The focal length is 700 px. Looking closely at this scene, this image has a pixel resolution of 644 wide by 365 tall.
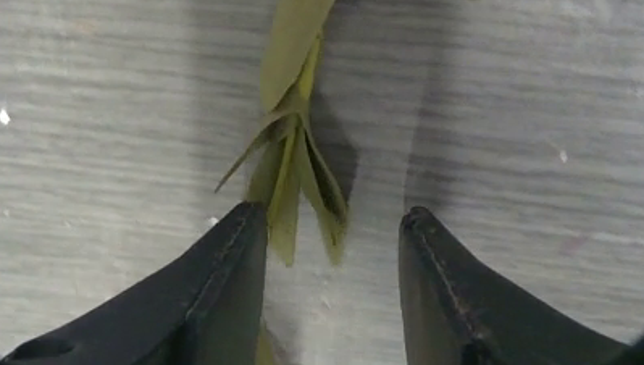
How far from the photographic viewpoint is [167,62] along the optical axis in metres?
0.137

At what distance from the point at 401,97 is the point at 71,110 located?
6.8 cm

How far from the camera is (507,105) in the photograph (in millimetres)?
135

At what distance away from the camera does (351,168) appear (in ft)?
0.480

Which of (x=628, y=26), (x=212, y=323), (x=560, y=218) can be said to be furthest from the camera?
(x=560, y=218)

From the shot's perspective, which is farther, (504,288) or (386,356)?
(386,356)

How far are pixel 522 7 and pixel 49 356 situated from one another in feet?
0.312

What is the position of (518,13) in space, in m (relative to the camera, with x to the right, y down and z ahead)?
(0.036, -0.031, 0.124)

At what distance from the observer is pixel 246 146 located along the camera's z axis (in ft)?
0.479

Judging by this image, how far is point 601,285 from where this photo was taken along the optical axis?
0.156m

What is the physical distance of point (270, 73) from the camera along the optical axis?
135 mm

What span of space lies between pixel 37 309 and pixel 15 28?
7.6cm

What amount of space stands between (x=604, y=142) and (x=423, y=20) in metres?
0.045

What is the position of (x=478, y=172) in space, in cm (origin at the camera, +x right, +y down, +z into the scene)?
(3.2, -0.2, 14.3)

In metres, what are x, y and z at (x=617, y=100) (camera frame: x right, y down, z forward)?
(0.057, -0.016, 0.131)

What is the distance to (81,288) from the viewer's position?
0.568 feet

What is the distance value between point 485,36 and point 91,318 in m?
0.083

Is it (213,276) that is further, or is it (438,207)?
(438,207)

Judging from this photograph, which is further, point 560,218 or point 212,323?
point 560,218

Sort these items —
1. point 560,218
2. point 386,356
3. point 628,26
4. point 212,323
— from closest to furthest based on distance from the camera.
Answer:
1. point 212,323
2. point 628,26
3. point 560,218
4. point 386,356

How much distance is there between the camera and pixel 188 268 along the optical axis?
0.351ft

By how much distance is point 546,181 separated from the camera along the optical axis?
143mm

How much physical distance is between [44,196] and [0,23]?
0.134ft
